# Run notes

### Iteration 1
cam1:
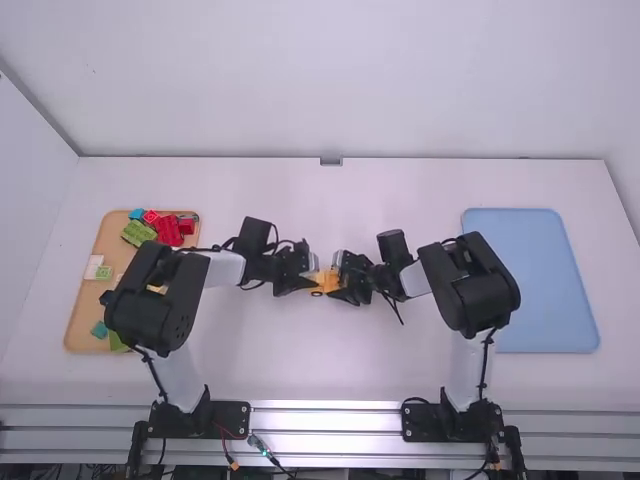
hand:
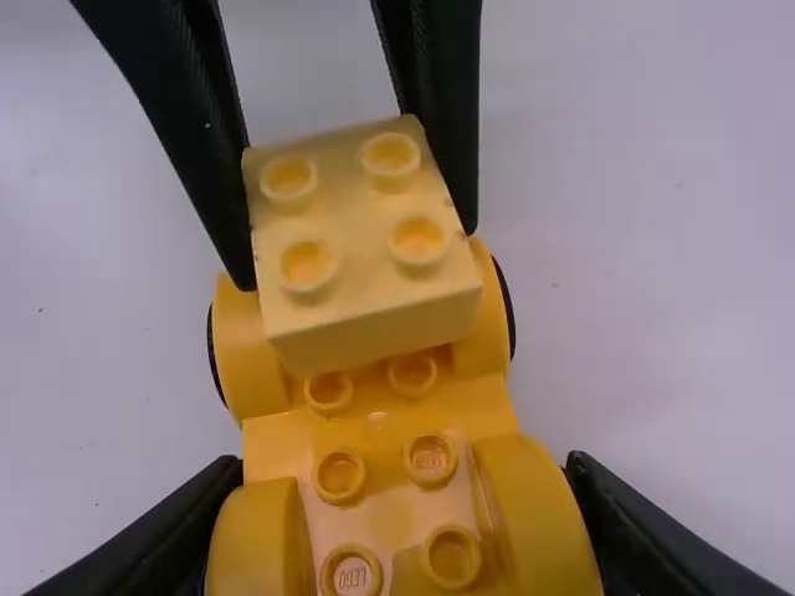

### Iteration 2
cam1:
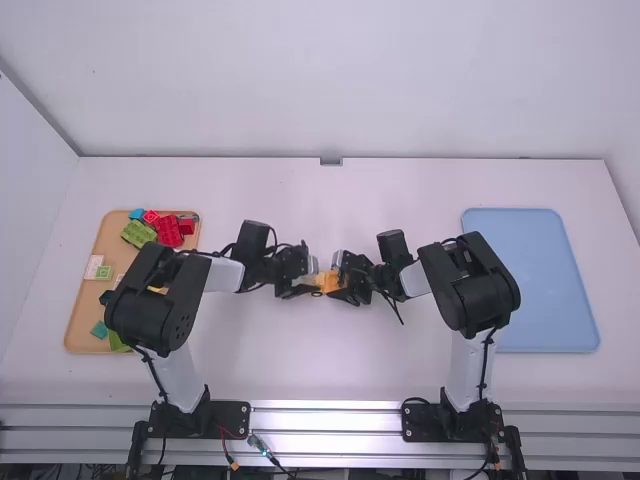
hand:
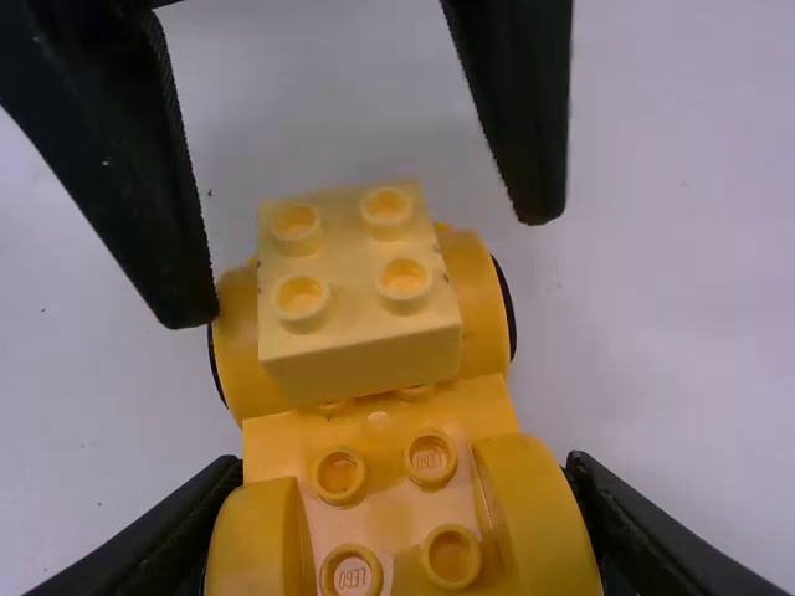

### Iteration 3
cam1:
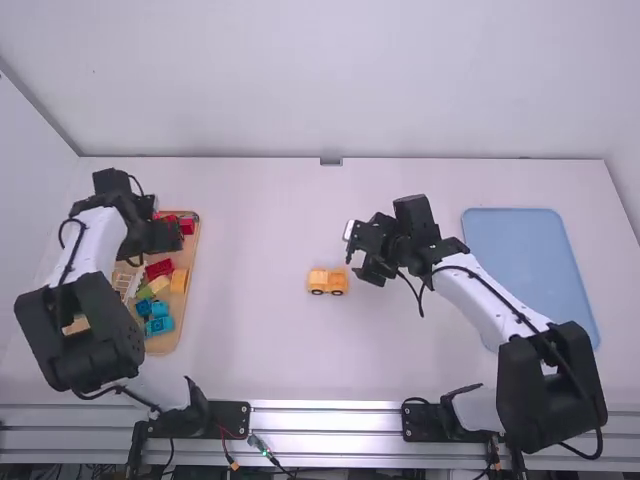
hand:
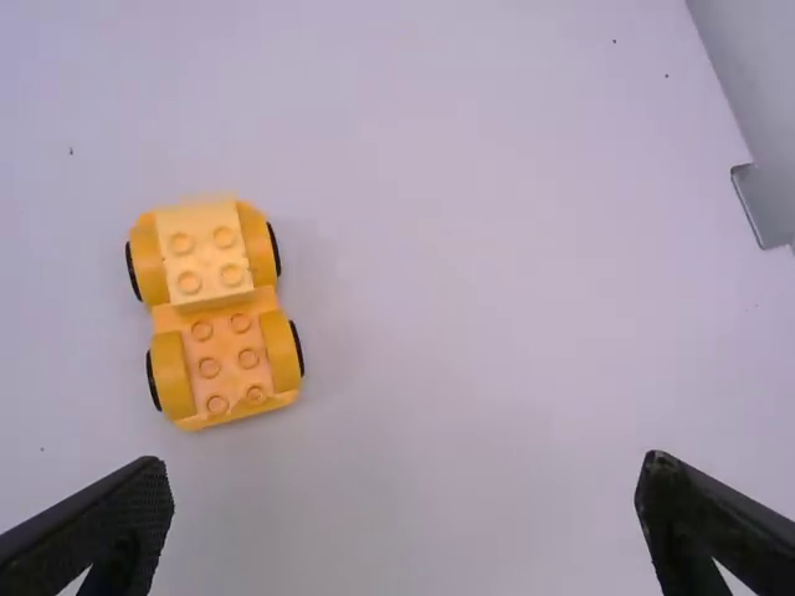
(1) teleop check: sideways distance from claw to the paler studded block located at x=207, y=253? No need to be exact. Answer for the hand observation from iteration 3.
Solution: Left 8cm.
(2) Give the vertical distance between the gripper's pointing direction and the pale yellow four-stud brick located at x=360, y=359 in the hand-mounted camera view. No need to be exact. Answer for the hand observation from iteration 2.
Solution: Up 3cm.
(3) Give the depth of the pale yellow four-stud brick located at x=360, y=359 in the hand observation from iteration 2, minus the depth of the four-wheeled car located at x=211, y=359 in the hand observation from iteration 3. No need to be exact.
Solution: -12cm.
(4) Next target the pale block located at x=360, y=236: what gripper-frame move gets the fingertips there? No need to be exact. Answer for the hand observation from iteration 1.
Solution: Left 1cm, up 5cm, forward 0cm.
